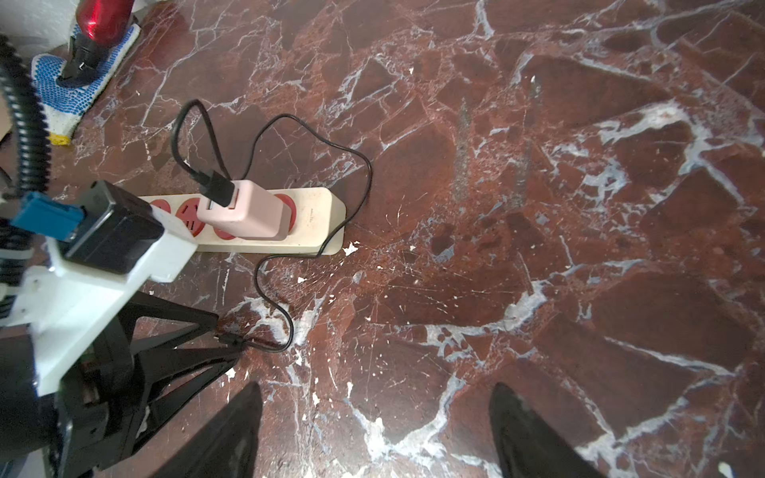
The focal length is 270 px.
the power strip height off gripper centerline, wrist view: Up 1.6 centimeters
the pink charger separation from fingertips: 12.5 centimeters
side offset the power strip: Left 4.4 centimeters
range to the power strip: 21.0 centimeters
